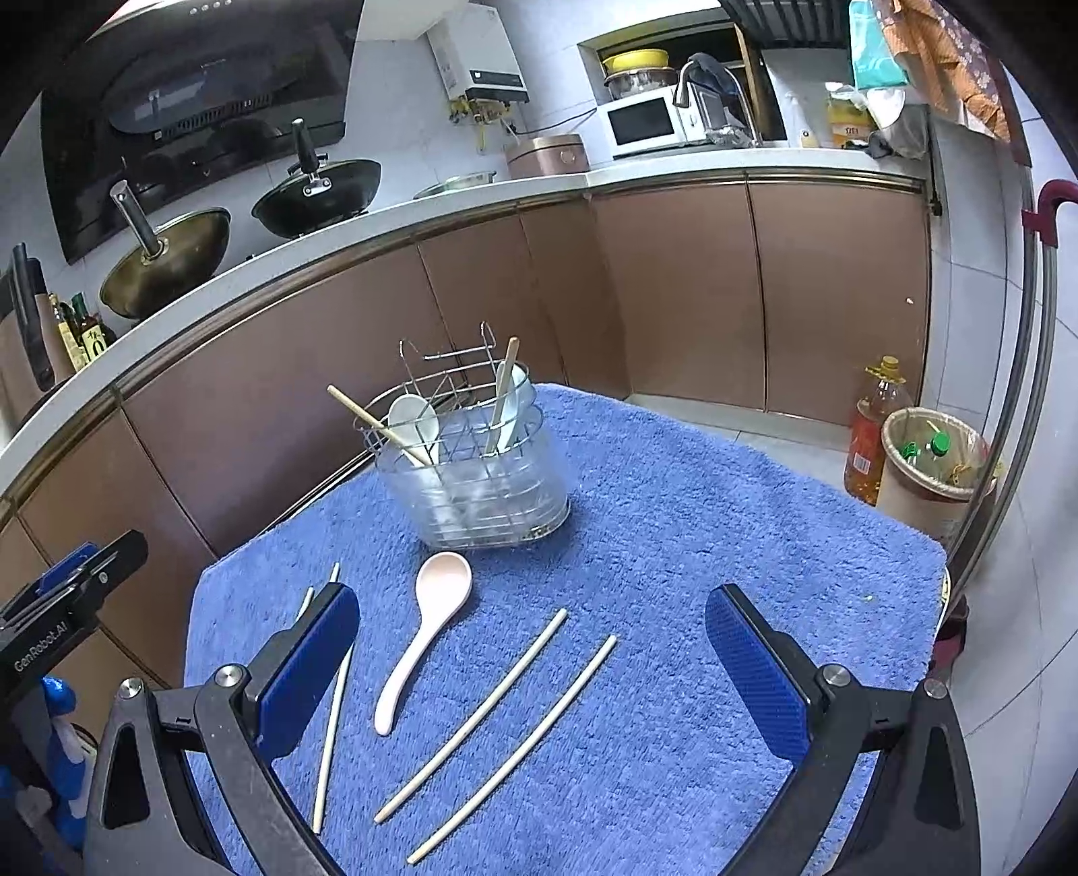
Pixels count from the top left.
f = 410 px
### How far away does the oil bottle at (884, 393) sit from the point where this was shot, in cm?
63.4cm

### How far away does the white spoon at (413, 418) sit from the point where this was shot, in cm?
32.9cm

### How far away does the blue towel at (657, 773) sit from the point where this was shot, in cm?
16.6cm

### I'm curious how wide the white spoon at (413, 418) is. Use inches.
1.3in

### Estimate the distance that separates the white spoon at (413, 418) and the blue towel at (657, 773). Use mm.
306mm

